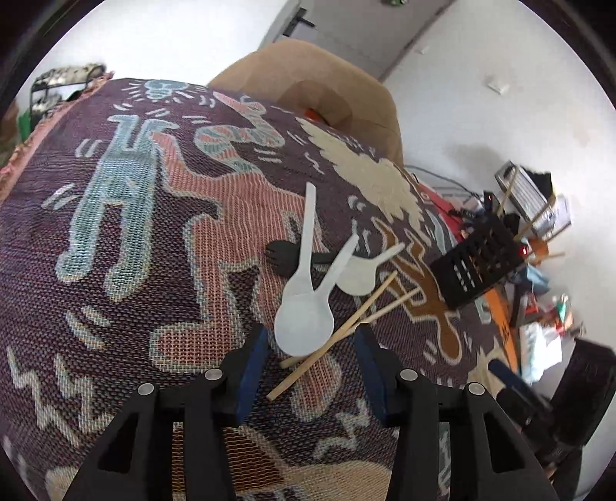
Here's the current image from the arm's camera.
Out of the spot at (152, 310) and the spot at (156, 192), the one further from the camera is the spot at (156, 192).
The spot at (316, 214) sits 23.3cm from the camera.
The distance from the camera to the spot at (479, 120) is 72.9cm.
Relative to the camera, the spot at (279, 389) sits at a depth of 12.3cm.
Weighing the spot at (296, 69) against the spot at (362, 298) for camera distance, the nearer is the spot at (362, 298).
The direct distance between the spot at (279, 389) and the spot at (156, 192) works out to 16.7cm.
